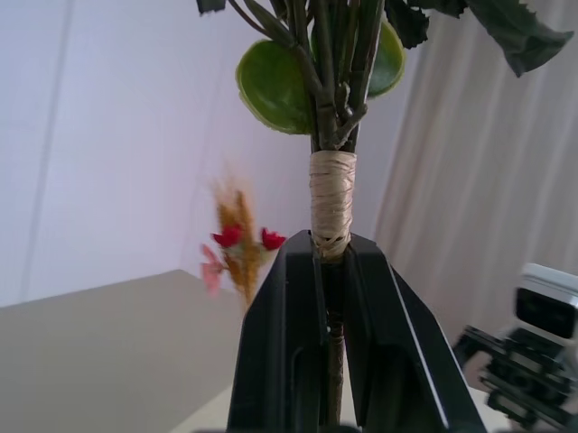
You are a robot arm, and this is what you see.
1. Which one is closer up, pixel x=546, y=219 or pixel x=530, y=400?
Pixel x=530, y=400.
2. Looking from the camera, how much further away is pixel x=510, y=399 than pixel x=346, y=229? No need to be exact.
17 cm.
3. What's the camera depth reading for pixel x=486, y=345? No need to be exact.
28 cm.
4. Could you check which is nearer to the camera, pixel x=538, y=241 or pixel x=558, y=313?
Pixel x=558, y=313.
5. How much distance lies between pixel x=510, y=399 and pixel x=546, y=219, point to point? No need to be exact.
110 cm.
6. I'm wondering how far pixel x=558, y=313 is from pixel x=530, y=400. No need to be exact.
7 cm.
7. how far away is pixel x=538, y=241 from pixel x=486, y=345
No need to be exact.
107 cm.
